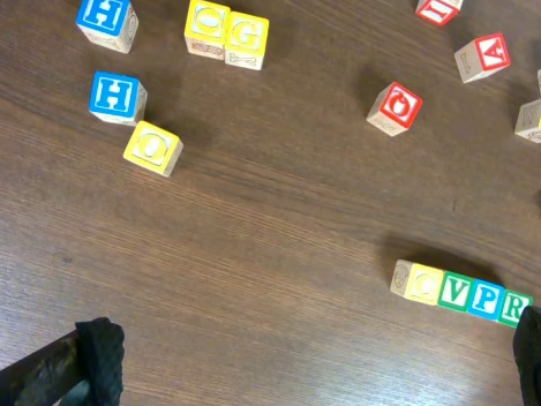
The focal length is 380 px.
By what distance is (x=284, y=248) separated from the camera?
0.318m

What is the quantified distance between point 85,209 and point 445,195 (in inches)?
12.23

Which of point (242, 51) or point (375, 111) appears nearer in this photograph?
point (242, 51)

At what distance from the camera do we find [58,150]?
0.305 meters

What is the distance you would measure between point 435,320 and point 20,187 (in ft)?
1.187

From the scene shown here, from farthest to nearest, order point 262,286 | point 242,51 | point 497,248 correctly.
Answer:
point 497,248, point 262,286, point 242,51

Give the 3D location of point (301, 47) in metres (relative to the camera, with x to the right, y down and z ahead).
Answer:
(0.028, -0.137, 0.330)

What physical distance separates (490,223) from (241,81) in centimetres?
26.9

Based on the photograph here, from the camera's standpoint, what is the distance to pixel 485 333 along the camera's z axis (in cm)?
33.4

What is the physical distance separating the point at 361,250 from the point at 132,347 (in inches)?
7.98

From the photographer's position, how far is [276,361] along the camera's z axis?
1.028ft

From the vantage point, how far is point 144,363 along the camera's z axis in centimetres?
30.4

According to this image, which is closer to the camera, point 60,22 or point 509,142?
point 60,22

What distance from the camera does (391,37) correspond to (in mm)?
343

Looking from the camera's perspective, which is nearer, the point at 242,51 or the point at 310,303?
the point at 242,51

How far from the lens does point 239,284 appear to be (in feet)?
1.027

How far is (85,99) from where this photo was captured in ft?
1.012

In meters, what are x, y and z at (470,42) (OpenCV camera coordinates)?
(0.198, -0.160, 0.352)

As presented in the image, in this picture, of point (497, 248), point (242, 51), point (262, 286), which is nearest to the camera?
point (242, 51)

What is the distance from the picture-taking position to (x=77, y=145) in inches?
12.06

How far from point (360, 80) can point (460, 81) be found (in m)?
0.105

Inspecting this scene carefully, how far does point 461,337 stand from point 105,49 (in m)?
0.397

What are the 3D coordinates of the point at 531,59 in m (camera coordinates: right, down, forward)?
(0.268, -0.148, 0.359)
